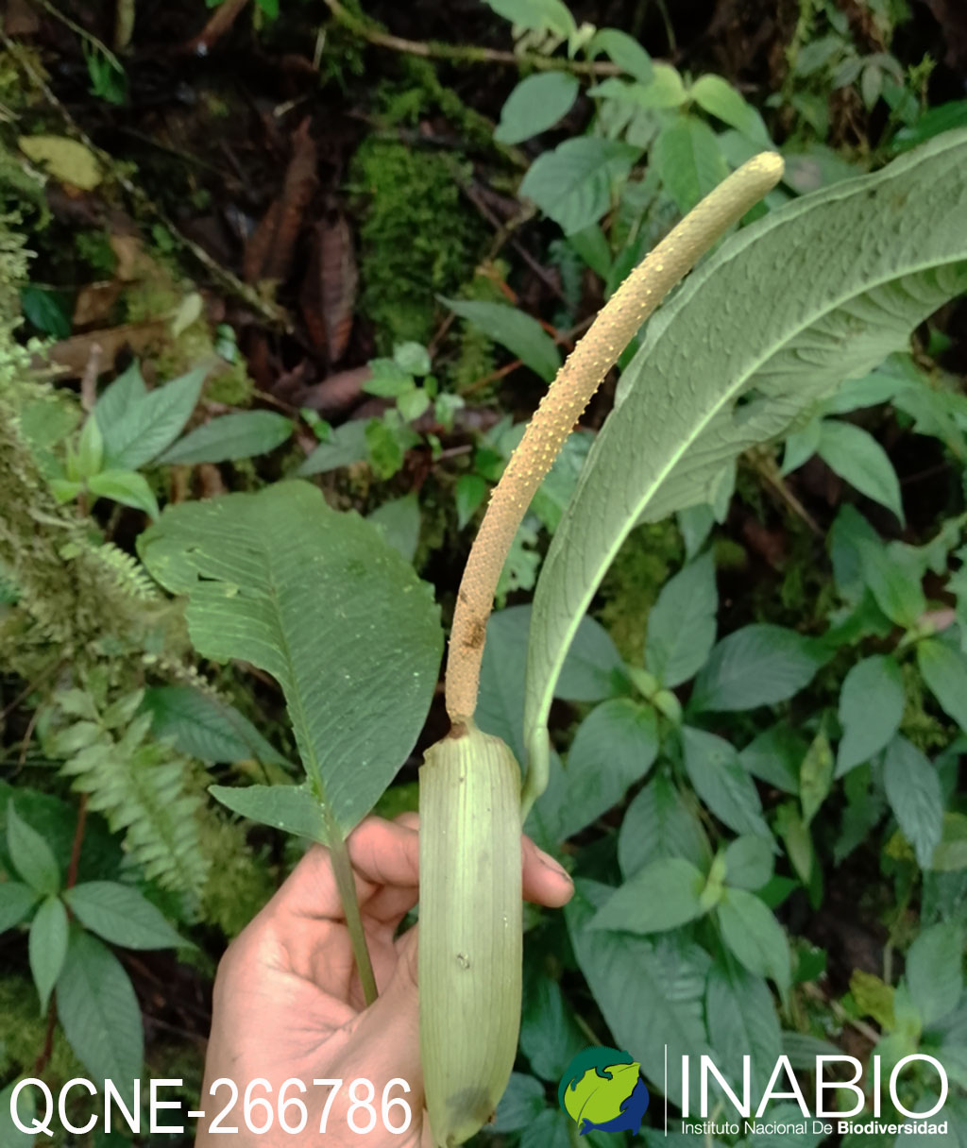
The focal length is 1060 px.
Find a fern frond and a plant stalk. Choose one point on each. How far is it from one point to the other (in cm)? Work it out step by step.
Fern frond: pixel (142, 795), depth ≈ 41.3 cm
Plant stalk: pixel (574, 404), depth ≈ 26.5 cm
Offset across the image ≈ 20.3 cm
Depth offset = 41.3 - 26.5 = 14.8 cm
Distance = sqrt(offset across the image^2 + depth offset^2) = sqrt(20.3^2 + 14.8^2) = 25.1 cm
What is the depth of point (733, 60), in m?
0.545
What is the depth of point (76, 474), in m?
0.403
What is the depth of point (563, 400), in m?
0.264
